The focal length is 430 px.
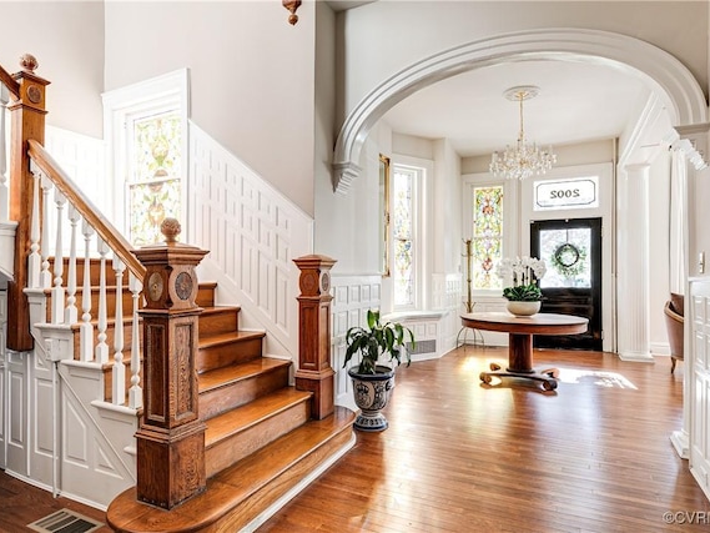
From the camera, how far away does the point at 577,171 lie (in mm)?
6785

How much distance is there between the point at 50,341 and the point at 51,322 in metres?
0.11

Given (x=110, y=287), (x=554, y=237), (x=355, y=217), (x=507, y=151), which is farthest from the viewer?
(x=554, y=237)

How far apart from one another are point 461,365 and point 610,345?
2.64 meters

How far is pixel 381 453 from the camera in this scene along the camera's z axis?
9.59 feet

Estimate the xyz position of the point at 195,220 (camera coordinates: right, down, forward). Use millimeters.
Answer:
(-1394, -402, 3734)

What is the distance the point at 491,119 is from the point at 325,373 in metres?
4.25

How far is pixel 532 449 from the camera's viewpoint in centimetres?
300

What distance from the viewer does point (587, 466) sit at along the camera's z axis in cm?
276

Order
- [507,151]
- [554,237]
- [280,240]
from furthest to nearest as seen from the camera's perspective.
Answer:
[554,237] > [507,151] > [280,240]

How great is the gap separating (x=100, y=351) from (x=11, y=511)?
38.7 inches

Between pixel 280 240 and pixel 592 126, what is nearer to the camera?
pixel 280 240

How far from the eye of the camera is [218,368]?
293 centimetres

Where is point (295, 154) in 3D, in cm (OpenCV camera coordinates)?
(-46, -86, 331)

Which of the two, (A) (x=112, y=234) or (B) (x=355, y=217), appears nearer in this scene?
(A) (x=112, y=234)

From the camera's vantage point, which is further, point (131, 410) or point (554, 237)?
point (554, 237)

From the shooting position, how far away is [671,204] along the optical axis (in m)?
6.14

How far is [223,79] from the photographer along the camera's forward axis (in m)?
3.63

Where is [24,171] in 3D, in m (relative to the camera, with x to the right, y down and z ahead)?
(-1.96, -0.56, 2.51)

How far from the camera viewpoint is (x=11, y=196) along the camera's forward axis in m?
2.50

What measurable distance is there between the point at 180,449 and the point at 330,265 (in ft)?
5.26

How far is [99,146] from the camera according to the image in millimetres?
4236

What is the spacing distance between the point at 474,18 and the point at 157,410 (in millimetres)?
3212
